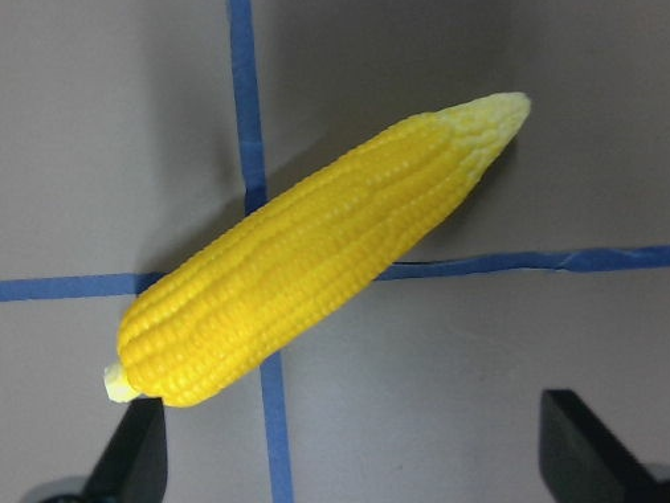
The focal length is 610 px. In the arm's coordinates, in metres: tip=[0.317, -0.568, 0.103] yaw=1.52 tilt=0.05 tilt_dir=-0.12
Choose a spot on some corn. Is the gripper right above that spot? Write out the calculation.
Corn: pixel (315, 245)
Where the gripper would land: (335, 311)
Error right in the picture ≈ -0.007 m
Error up in the picture ≈ 0.027 m
Picture right, in the arm's axes = (cos(yaw), sin(yaw)) = (cos(1.52), sin(1.52)) = (0.051, 0.999)
Picture up, in the arm's axes = (-sin(yaw), cos(yaw)) = (-0.999, 0.051)
Move = error right * picture right + error up * picture up = -0.007 * (0.051, 0.999) + 0.027 * (-0.999, 0.051) = (-0.027, -0.006) m
New position = tip + move = (0.317, -0.568) + (-0.027, -0.006) = (0.290, -0.574) m
Length of the move = sqrt((-0.027)^2 + (-0.006)^2) = 0.028 m
Lined up (within 0.02 m)? 0.028 >= 0.02, so no
